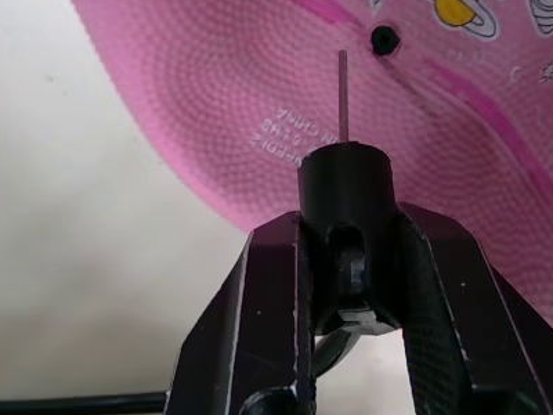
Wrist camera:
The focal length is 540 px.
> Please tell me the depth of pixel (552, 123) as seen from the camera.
10.6 centimeters
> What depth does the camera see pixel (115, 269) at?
20.5 centimeters
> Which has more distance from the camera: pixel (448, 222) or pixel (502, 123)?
pixel (502, 123)
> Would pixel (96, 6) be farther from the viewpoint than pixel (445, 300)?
yes
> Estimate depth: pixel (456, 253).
7.8 centimeters
